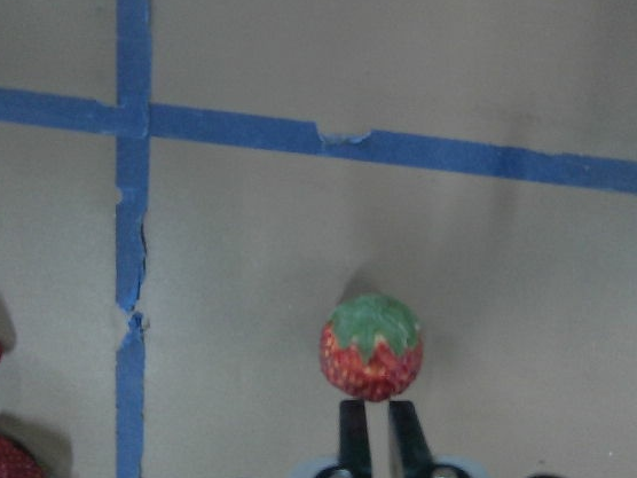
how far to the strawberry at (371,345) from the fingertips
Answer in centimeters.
The gap is 2.9 cm.
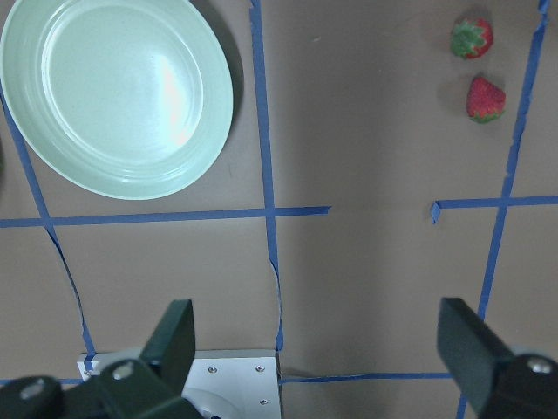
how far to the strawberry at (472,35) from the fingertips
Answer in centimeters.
The gap is 27.3 cm.
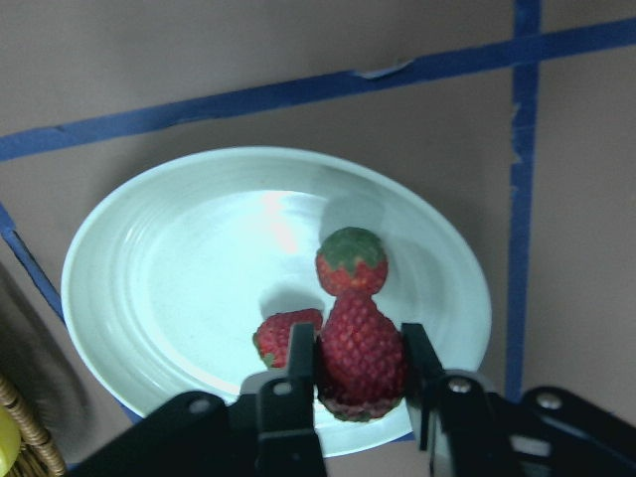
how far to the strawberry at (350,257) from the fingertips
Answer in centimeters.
The gap is 4.1 cm.
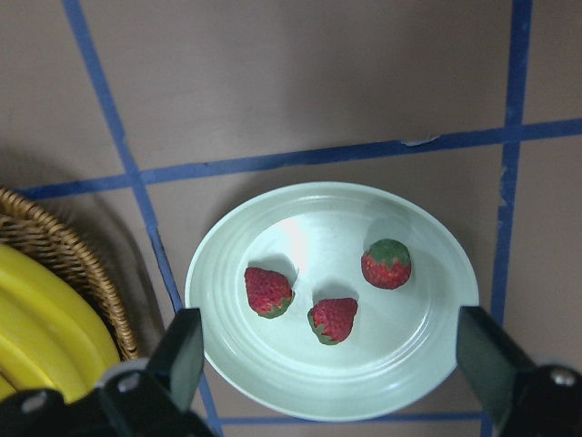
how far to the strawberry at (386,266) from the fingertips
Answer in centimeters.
The gap is 11.0 cm.
